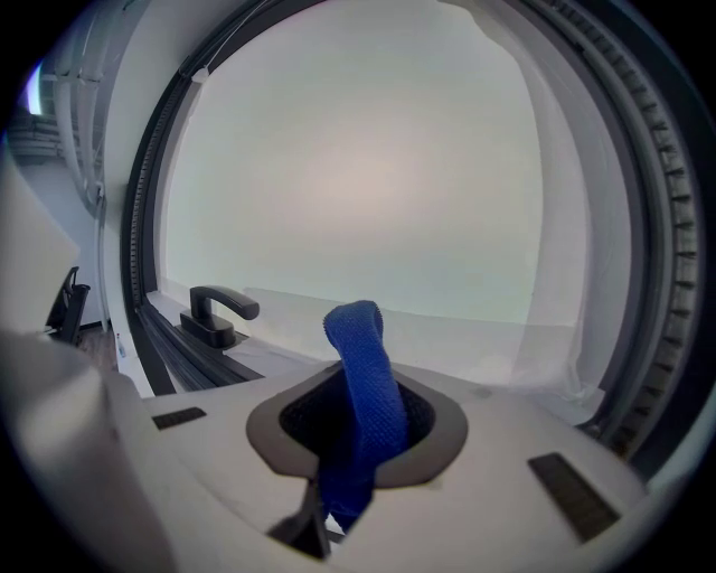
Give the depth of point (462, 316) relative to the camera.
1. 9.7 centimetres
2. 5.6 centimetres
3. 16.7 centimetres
1
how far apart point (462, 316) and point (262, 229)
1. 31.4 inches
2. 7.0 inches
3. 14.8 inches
2
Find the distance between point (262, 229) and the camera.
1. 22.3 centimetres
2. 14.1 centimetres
2
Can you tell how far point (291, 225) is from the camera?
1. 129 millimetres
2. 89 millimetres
1
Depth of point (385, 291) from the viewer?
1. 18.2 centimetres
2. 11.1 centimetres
2
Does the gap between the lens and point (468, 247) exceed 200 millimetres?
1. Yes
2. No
2
